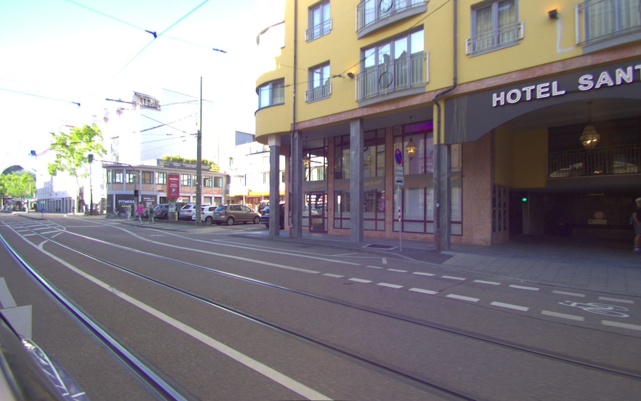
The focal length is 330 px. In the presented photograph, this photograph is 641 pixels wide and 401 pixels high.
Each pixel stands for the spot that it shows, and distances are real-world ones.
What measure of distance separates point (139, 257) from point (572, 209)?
95.6ft

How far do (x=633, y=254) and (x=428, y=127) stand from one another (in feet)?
28.6

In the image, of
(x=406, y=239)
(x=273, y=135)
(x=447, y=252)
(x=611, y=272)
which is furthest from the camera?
(x=273, y=135)

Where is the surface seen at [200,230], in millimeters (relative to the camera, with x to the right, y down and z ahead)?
(-7843, 2053, 22698)

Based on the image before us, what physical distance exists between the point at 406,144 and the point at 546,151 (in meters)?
6.19

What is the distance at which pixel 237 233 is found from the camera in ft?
64.2

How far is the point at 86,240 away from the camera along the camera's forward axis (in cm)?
1534

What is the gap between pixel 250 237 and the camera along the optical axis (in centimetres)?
1693

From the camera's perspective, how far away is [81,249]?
39.4 feet

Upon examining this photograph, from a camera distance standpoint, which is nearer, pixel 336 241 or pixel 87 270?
pixel 87 270

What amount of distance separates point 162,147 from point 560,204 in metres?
50.3

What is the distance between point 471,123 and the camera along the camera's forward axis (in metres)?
10.4

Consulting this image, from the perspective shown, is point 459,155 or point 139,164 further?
point 139,164

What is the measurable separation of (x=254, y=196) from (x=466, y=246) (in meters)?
41.2

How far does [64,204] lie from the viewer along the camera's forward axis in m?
78.4

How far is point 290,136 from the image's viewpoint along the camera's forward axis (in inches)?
691

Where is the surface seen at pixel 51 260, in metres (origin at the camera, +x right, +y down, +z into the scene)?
(-7.36, 1.65, 9.30)

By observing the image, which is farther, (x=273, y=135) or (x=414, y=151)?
(x=273, y=135)

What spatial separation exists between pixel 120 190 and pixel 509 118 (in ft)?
146

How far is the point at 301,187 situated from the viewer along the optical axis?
1580 centimetres

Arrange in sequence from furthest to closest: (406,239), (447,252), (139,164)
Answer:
(139,164), (406,239), (447,252)

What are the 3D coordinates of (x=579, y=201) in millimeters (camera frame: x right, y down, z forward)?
(19816, 177, 24977)

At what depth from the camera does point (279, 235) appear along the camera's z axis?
16816 millimetres
